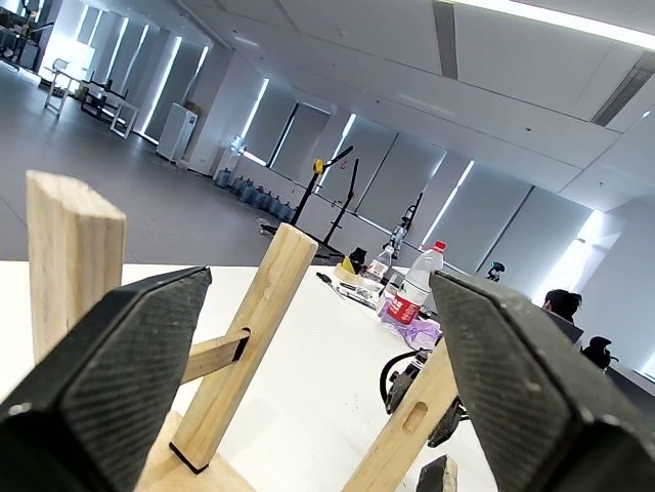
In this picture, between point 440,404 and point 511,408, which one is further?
point 440,404

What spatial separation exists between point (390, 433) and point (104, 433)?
232 mm

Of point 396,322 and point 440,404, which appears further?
point 396,322

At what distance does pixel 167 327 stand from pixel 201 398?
0.221 m

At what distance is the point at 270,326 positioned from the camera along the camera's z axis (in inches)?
9.51

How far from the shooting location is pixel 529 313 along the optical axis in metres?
0.064

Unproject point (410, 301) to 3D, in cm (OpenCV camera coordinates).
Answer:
(25.2, 11.9, 95.2)

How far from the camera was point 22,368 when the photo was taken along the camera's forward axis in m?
0.287

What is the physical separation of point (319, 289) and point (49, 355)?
0.896m

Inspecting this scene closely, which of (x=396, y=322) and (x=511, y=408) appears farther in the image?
(x=396, y=322)

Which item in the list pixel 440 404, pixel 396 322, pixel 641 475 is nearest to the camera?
pixel 641 475

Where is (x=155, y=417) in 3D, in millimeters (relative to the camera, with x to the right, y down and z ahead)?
(-40, 36, 72)

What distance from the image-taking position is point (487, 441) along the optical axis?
0.068 metres

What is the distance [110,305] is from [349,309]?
88.3cm

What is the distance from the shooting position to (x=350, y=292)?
1.085m

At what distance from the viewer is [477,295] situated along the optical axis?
0.072 metres

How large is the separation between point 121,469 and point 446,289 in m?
0.085

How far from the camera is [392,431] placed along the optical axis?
24.3 centimetres

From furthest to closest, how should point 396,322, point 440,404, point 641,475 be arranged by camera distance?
1. point 396,322
2. point 440,404
3. point 641,475

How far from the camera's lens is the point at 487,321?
0.221 feet

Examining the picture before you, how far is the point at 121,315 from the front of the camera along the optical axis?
0.061 m

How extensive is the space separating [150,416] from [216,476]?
260 mm

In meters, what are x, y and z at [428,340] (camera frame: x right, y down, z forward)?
(0.314, 0.245, 0.978)
